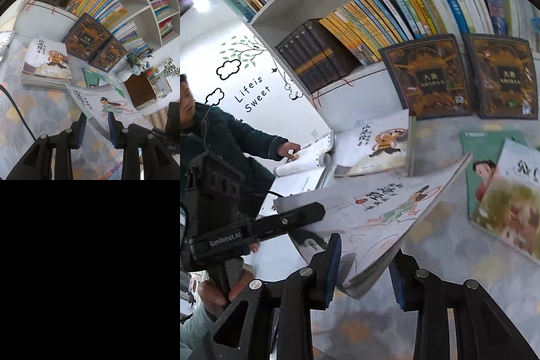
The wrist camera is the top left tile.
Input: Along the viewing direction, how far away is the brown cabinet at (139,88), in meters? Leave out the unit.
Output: 0.70
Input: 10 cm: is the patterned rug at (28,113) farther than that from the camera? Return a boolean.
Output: true
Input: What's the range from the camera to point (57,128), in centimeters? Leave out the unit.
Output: 21
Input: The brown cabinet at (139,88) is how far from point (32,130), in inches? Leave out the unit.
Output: 32
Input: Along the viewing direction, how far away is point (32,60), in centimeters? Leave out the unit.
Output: 19
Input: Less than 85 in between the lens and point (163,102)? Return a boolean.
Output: true
